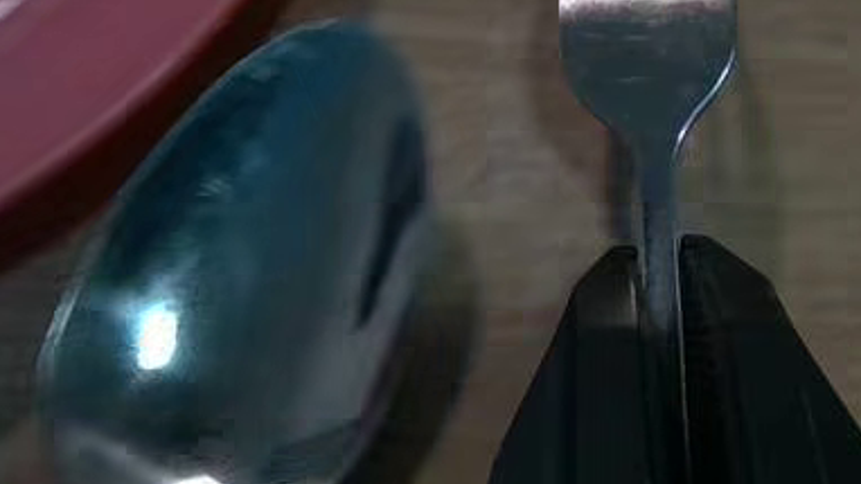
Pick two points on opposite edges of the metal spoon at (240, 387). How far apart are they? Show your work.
True size ≈ 3.3 cm
Opposite edges: (66, 297), (362, 450)
Size in pixels = sqrt((362 - 66)^2 + (450 - 297)^2) = 333 px
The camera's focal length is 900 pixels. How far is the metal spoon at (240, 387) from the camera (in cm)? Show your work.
Depth = focal length * true size / size in pixels = 900 * 3.3 / 333 = 8.9 cm
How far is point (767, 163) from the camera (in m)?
0.124
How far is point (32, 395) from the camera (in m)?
0.100
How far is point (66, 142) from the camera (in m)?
0.104
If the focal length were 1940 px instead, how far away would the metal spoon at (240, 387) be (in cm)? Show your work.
Depth = focal length * true size / size in pixels = 1940 * 3.3 / 333 = 19.2 cm
